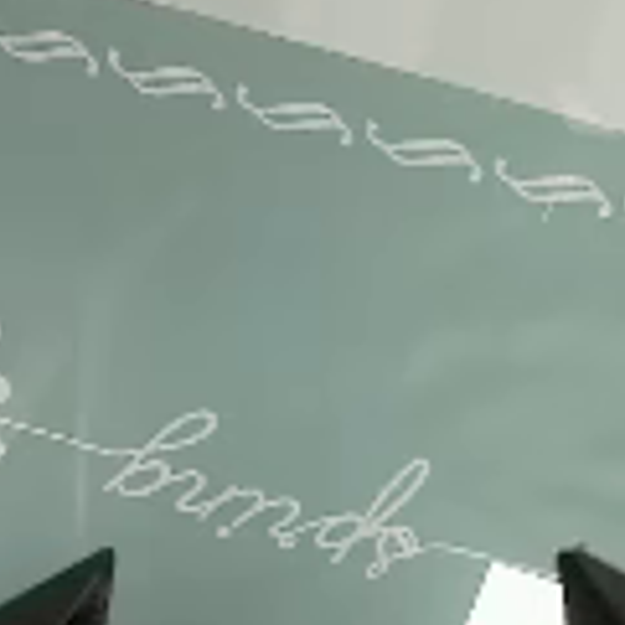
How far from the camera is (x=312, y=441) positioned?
0.358m

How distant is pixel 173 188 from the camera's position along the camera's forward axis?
33.1cm

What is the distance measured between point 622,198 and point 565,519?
10.2cm

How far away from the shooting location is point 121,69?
32.0cm

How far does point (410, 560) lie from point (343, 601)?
0.026 m

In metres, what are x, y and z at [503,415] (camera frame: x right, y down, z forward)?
(0.056, 0.031, 0.348)

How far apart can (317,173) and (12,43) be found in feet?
0.290

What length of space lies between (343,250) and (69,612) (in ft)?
0.598

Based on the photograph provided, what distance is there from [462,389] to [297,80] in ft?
0.333

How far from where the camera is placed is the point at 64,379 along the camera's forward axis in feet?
1.171

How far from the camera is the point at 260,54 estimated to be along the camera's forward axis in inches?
12.38

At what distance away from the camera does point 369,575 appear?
37.3 centimetres

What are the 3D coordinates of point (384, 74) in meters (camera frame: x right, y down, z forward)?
(0.019, -0.063, 0.314)

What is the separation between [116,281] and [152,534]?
0.086 m

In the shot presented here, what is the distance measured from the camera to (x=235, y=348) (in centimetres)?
34.9

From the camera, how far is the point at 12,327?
0.353 metres

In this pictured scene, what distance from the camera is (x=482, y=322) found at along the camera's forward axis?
33.7cm

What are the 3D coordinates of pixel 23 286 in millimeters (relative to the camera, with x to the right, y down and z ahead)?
(-84, -7, 347)
